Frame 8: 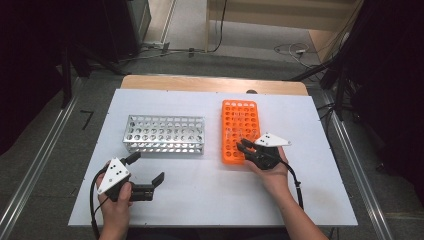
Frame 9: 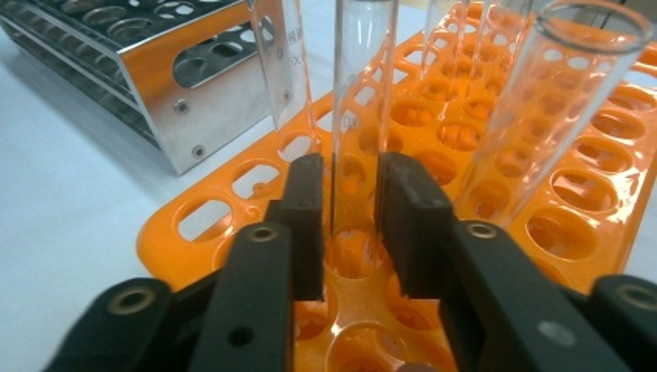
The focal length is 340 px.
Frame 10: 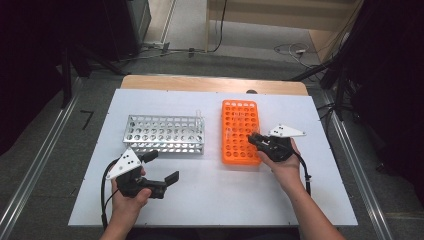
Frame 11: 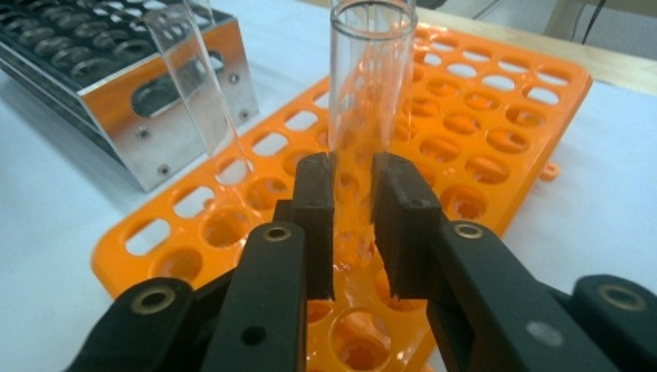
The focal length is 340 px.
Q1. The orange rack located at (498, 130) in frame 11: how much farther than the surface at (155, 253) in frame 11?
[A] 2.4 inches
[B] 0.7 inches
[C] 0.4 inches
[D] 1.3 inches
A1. D

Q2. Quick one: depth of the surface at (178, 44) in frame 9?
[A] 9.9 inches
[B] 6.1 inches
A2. B

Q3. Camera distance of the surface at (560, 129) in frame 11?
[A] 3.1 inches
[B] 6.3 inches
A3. B

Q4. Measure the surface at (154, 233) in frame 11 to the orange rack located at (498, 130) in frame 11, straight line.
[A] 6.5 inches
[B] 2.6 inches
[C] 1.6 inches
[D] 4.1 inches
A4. A

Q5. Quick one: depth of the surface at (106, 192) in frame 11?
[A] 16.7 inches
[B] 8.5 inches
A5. B

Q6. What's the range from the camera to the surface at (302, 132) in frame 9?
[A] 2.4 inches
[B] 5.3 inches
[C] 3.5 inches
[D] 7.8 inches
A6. B

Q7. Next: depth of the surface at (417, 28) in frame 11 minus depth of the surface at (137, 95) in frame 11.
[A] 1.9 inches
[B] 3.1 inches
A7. A

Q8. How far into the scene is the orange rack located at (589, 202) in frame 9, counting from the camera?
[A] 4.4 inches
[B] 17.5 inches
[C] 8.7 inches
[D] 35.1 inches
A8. A

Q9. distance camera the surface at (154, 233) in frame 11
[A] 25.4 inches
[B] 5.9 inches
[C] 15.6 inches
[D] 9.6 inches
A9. B

